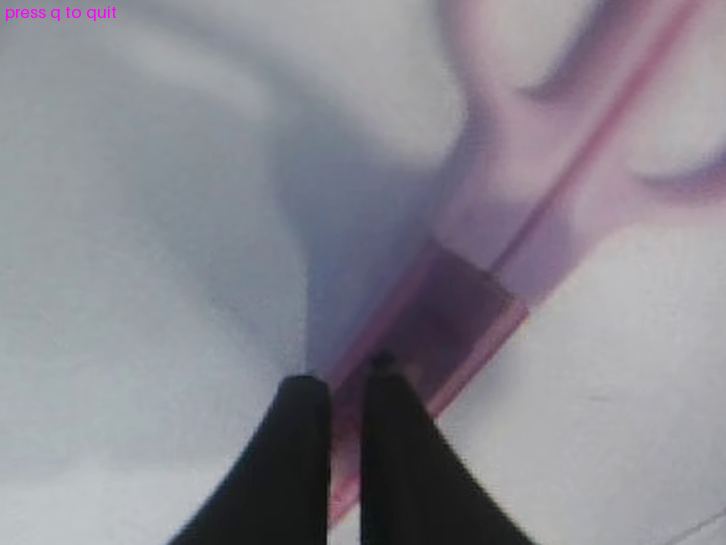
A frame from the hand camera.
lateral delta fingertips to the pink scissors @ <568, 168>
3.3 cm right
